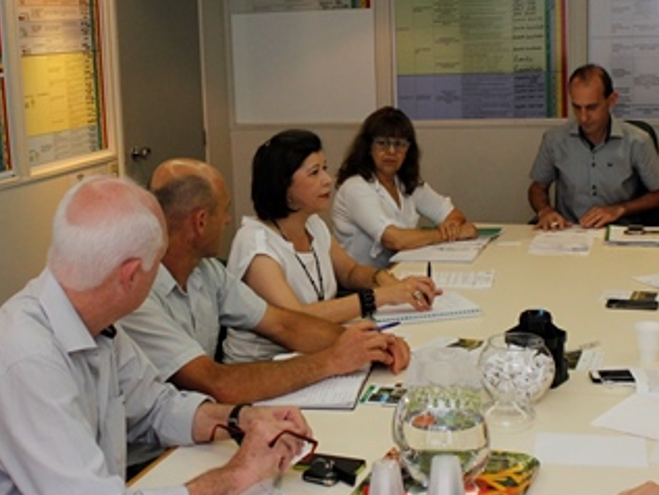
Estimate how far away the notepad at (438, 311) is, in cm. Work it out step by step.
Opposite edges: (373, 317), (477, 305)
Physical size ~ 30.9 cm
Size in the image = sqrt((477 - 373)**2 + (317 - 305)**2) = 105 px
Focal length ~ 1090 px
Depth = focal length * physical size / size in the image = 1090 * 30.9 / 105 = 320.8 cm
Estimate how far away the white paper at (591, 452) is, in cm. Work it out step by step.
Opposite edges: (534, 448), (647, 452)
Physical size ~ 22.4 cm
Size in the image = sqrt((647 - 534)**2 + (452 - 448)**2) = 113 px
Depth = focal length * physical size / size in the image = 1090 * 22.4 / 113 = 216.1 cm
